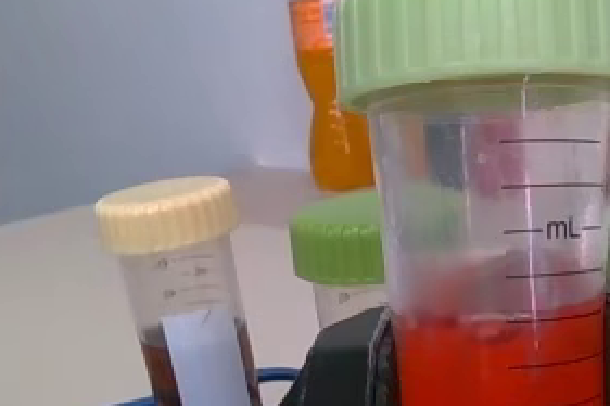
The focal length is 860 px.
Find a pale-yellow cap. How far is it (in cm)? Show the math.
Location: (163, 213)
Edges: (101, 229), (233, 200)
Size in pixels = sqrt((233 - 101)^2 + (229 - 200)^2) = 135 px
Physical size: about 3.1 cm
Distance from the camera = focal length * physical size / size in pixels = 860 * 3.1 / 135 = 19.7 cm
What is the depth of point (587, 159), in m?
0.087
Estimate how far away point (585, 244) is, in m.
0.090
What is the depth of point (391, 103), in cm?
8.4
